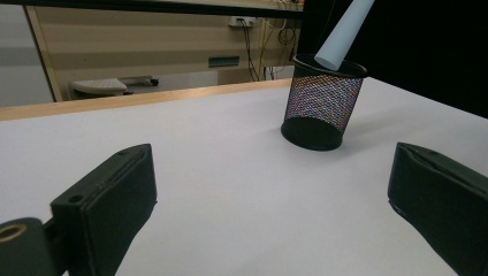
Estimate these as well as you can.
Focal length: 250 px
**gripper aperture needed for the cup? No need to be exact.**
76 mm.

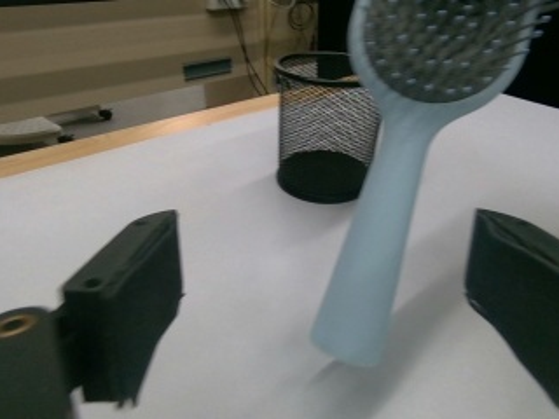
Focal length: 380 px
**gripper aperture needed for the brush handle? No need to be exact.**
24 mm.

